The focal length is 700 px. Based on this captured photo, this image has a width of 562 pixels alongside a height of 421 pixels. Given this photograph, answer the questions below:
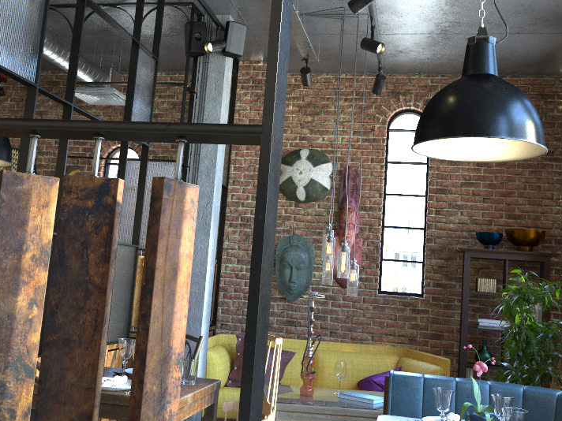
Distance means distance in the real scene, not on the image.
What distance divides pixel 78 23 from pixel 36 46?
0.45 m

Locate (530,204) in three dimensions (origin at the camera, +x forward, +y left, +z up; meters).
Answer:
(6.30, -2.23, 0.06)

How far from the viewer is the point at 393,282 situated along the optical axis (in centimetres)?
658

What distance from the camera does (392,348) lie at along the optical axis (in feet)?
20.9

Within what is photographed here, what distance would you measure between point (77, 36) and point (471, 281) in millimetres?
4207

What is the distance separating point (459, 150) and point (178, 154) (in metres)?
2.59

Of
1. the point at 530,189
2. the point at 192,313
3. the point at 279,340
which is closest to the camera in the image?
the point at 279,340

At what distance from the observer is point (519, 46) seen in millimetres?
5708

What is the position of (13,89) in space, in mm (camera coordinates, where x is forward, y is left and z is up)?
(7445, 2929, 1321)

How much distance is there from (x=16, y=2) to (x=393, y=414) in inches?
111

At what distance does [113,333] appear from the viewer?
423 cm

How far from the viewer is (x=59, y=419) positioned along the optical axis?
667 millimetres

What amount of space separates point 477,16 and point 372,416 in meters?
2.95

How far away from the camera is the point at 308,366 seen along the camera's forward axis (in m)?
4.83

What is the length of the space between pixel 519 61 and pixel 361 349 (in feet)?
9.51

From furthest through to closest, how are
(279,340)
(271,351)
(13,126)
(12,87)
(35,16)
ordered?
(12,87)
(271,351)
(279,340)
(35,16)
(13,126)

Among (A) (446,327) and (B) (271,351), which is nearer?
(B) (271,351)

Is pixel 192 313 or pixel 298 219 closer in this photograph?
pixel 192 313

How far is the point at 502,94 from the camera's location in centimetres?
266

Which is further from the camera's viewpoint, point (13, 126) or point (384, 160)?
point (384, 160)

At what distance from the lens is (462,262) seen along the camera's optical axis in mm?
6360

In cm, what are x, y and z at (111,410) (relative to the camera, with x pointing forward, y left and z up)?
(312, 75, -89)

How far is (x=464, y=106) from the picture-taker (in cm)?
265
